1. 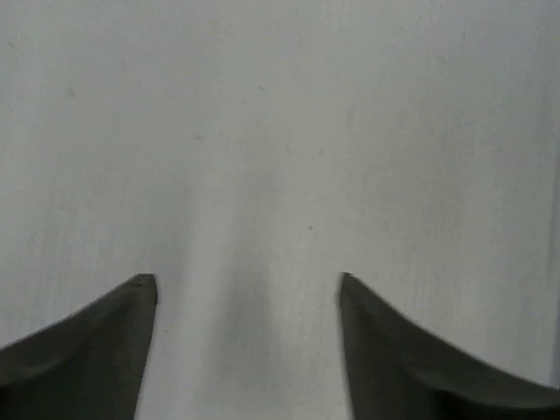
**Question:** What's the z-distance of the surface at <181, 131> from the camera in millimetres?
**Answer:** 251 mm

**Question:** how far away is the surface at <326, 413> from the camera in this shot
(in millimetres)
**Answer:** 244 mm

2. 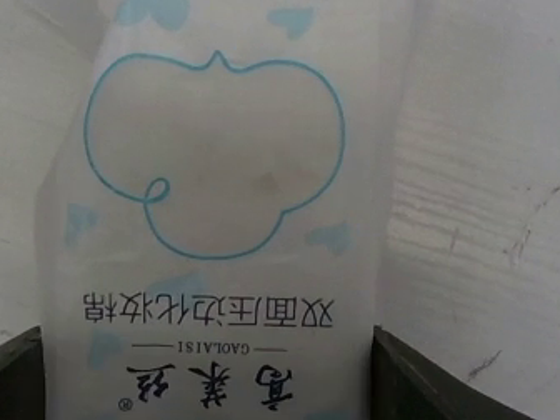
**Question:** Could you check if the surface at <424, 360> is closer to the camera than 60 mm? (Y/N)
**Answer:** N

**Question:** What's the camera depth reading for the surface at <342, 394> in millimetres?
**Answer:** 127 mm

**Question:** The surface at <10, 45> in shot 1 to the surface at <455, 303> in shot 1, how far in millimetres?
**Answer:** 253 mm

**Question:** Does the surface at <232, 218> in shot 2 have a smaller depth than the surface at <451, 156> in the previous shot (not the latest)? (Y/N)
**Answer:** Y

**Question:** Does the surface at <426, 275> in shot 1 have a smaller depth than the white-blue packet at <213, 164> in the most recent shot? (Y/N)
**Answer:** N

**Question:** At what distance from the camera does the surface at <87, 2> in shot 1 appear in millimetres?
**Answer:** 253 mm

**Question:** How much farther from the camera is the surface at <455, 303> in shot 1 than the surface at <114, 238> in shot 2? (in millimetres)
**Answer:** 135 mm

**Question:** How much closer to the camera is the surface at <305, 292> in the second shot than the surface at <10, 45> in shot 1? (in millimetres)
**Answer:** 122 mm

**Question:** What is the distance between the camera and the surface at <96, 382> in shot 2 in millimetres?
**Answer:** 126 mm

